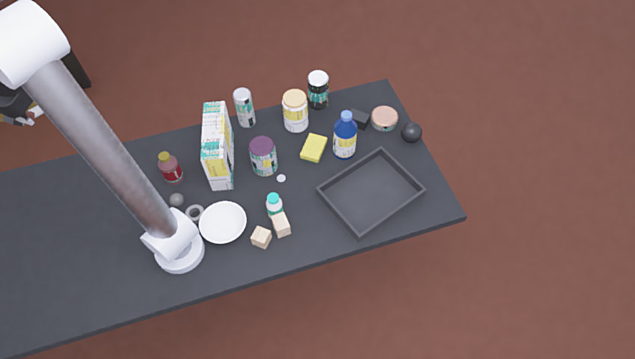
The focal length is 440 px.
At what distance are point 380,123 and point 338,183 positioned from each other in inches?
9.71

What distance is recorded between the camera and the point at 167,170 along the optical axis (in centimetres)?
123.7

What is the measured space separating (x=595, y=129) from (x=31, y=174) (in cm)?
268.5

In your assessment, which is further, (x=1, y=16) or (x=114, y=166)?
(x=114, y=166)

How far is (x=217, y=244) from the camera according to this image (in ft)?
3.92

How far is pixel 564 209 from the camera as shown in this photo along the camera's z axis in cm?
217.7

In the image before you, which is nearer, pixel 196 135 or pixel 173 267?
pixel 173 267

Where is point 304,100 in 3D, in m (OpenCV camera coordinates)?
(-0.039, -0.236, 1.312)

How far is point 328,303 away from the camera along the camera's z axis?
1930mm

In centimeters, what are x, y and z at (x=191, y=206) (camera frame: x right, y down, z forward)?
(-35.6, 7.7, 123.9)

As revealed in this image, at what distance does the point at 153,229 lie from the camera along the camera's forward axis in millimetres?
1009

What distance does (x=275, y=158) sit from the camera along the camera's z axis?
1.28 metres

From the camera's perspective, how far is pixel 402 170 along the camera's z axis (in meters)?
1.29

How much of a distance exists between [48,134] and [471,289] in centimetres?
237.4

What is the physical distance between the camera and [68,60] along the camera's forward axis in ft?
8.10

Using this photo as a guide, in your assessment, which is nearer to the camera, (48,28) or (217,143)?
(48,28)

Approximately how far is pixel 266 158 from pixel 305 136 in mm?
204
